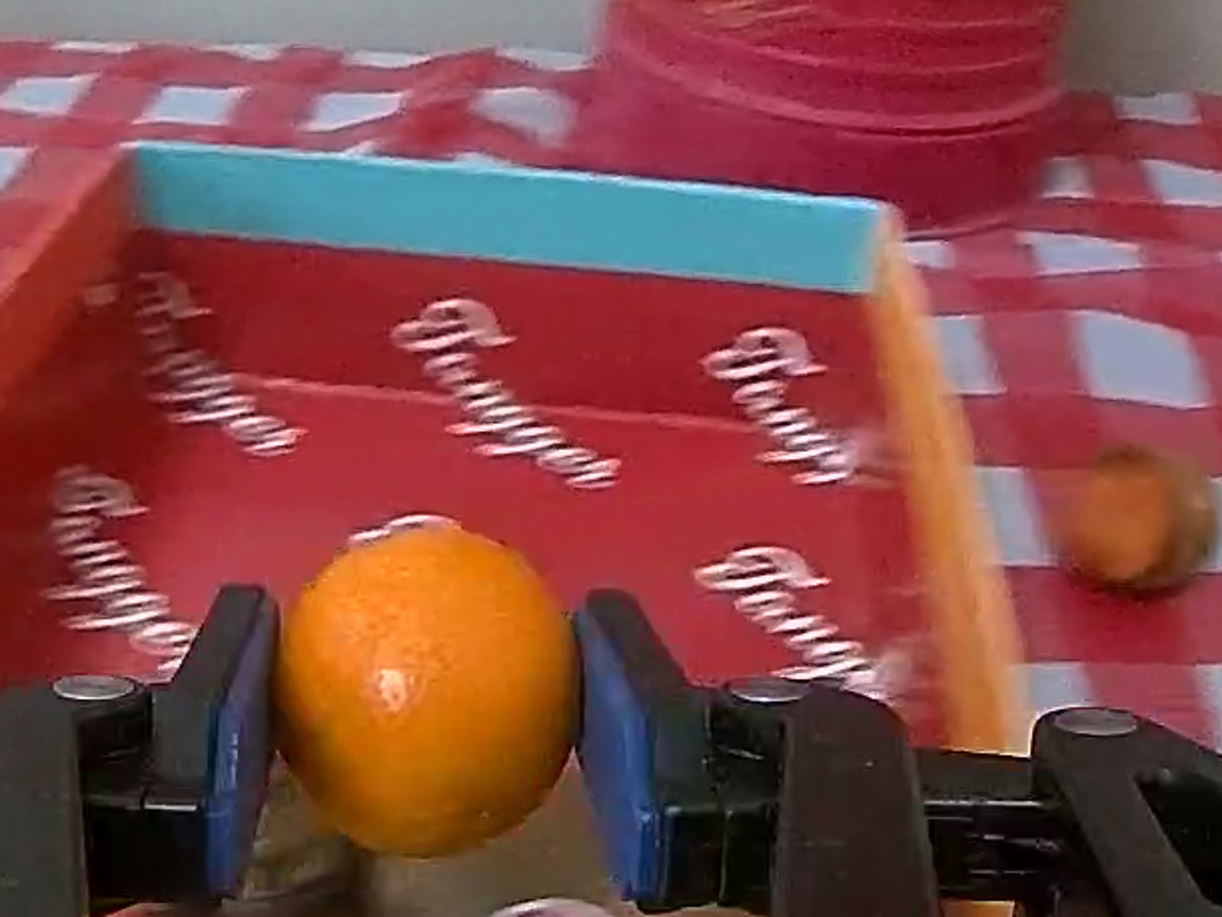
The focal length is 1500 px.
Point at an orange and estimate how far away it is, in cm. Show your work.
Position in the image: (424, 666)
Edges: (426, 526), (426, 858)
Span in pixels = 858 − 526 = 332 px
Physical span ≈ 3.0 cm
Distance = focal length × physical span ÷ span in pixels = 1500 × 3.0 ÷ 332 = 13.6 cm
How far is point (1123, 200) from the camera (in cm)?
42.4
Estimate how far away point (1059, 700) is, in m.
0.249
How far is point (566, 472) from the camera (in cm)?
30.9
